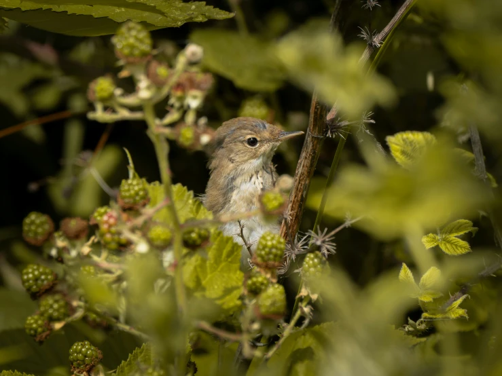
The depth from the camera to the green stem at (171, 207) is 32cm.
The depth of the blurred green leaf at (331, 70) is 25cm.
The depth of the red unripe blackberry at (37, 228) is 38cm.
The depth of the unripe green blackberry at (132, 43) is 31cm.
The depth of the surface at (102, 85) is 32cm.
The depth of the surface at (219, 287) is 37cm.
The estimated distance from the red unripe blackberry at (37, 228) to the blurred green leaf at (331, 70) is 18cm.
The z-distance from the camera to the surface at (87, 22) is 45cm.
